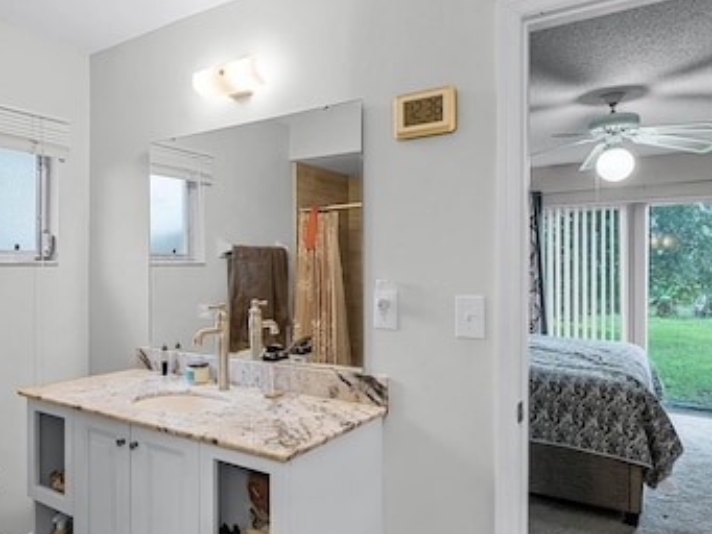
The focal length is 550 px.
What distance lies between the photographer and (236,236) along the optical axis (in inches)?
87.0

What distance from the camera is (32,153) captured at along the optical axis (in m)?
2.40

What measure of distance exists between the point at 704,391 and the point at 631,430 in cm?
312

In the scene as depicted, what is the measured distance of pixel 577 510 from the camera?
3277 mm

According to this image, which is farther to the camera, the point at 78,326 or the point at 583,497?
the point at 583,497

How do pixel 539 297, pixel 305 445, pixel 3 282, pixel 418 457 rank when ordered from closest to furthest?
pixel 305 445
pixel 418 457
pixel 3 282
pixel 539 297

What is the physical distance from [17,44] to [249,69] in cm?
116

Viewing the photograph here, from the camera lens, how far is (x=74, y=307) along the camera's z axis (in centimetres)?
258

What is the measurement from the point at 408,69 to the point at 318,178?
48 centimetres

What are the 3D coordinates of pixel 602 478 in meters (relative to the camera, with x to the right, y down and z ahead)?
(1.30, 1.14, 3.14)

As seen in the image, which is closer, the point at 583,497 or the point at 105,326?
the point at 105,326

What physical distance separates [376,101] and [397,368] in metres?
0.90

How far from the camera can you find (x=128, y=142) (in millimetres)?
2519

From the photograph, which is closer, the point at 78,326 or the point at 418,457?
the point at 418,457

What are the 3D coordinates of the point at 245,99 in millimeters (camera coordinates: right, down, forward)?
(-461, -677, 2195)

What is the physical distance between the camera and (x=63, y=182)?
2538mm

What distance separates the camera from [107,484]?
1.74 meters

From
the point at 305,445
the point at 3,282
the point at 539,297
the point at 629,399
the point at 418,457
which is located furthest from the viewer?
the point at 539,297

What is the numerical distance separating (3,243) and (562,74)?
3.02 meters

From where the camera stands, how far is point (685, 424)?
202 inches

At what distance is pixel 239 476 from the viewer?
168 cm

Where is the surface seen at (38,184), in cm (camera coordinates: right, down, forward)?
(-152, -39, 247)

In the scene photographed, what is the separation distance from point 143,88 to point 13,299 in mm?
1131
